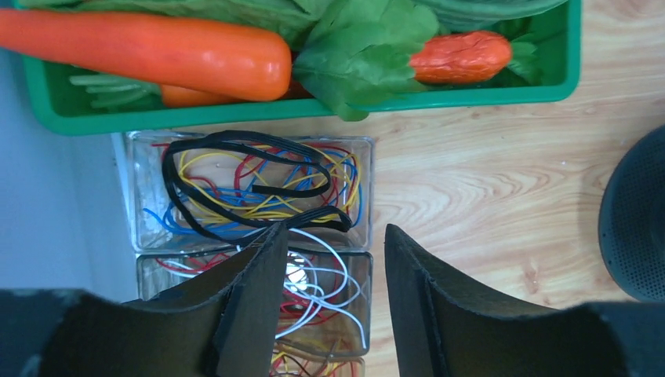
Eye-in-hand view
Robot self-check: advance 20 centimeters in gripper direction; still short of the dark grey perforated spool near 631,224? (yes/no) no
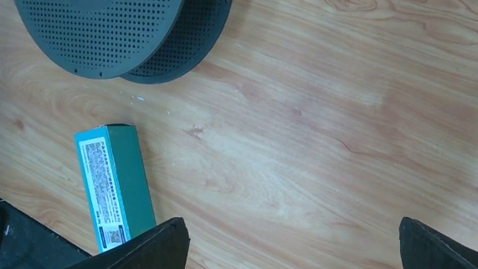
Robot self-check: advance 10 centimeters in gripper direction; still short of the grey perforated spool near 98,25? (yes/no) yes
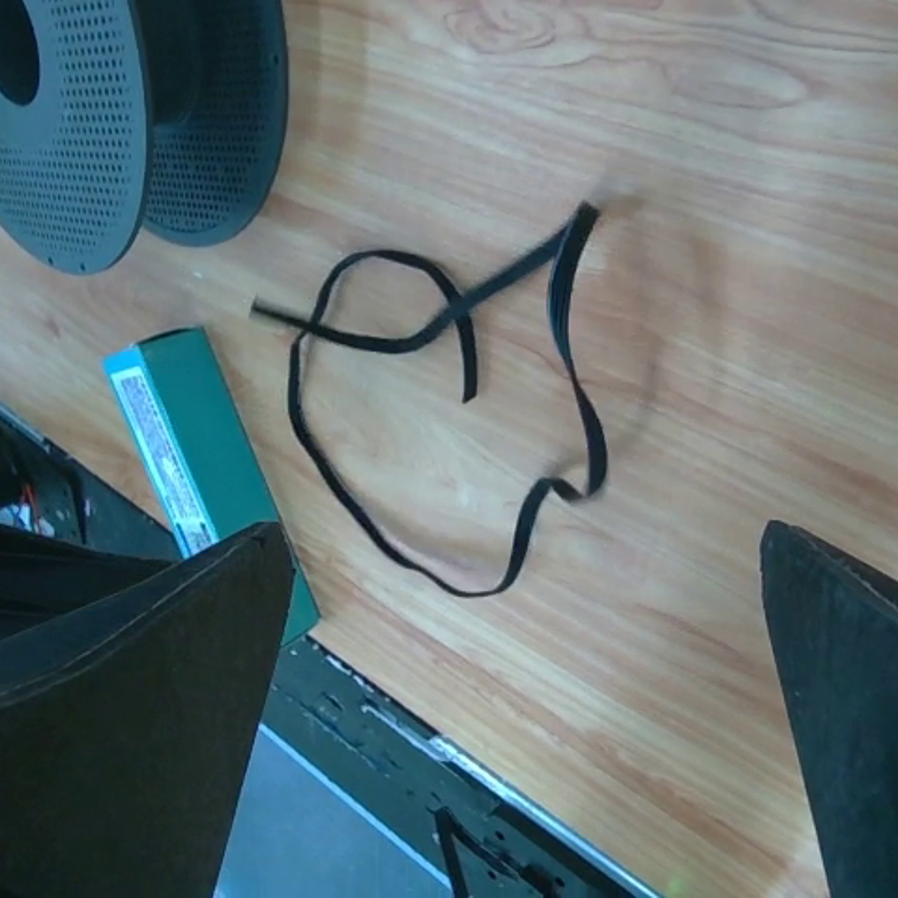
Robot self-check: advance 30 centimeters in gripper direction; still short of the grey perforated spool near 51,75? (yes/no) no
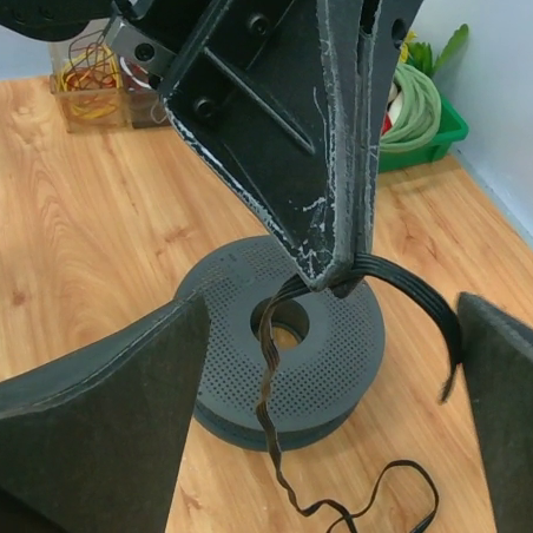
Robot self-check: advance 30 centimeters in gripper direction; still short of the grey perforated spool near 329,367? (yes/no) no
